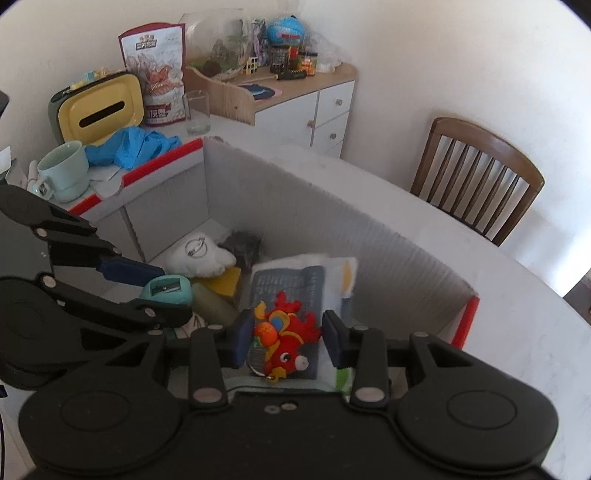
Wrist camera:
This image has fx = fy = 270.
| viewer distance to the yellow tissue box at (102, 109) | 370 millimeters |
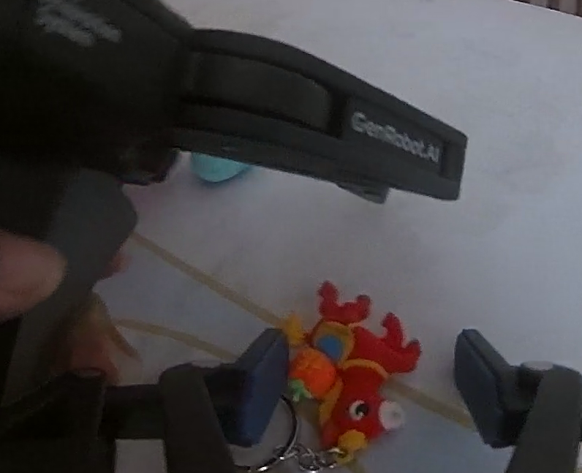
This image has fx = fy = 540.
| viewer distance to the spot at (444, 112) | 263 millimeters |
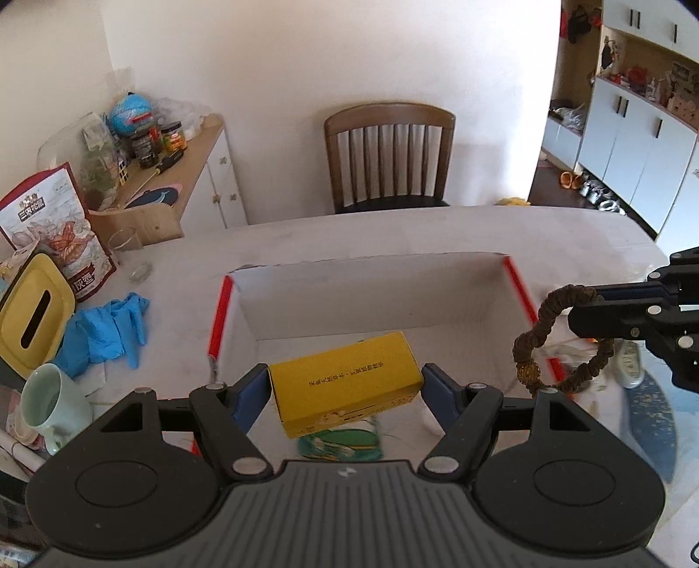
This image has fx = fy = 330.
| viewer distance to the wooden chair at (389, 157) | 1081 millimeters |
